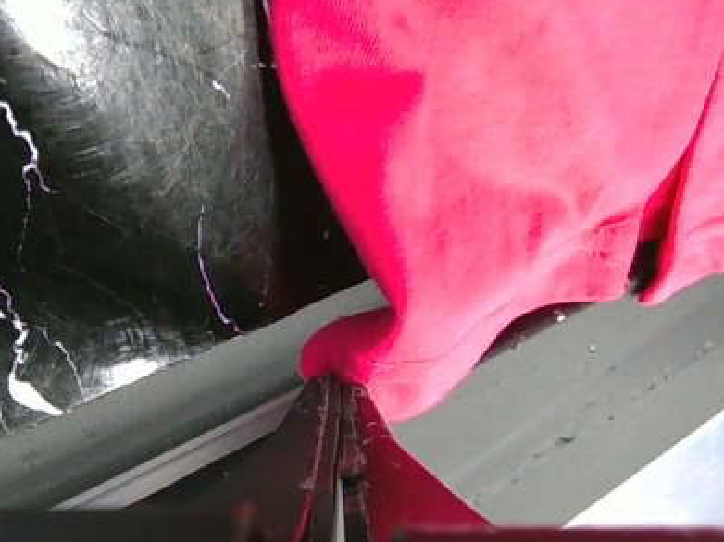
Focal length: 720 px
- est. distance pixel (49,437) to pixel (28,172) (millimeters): 52
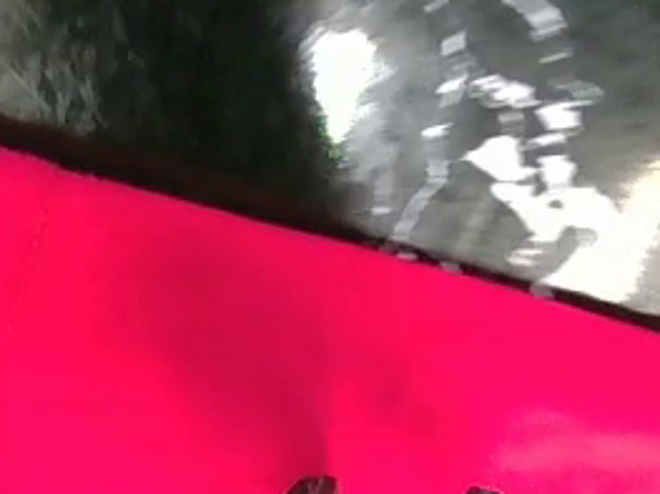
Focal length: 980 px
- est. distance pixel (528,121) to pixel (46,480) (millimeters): 87
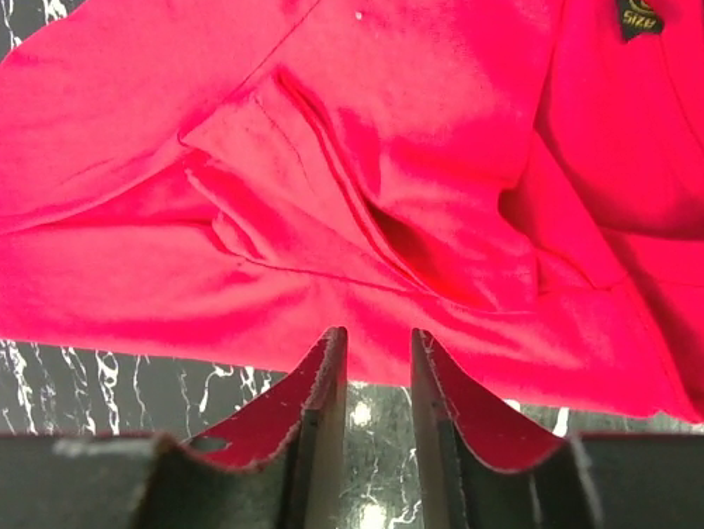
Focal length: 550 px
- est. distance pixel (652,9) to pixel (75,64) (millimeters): 333
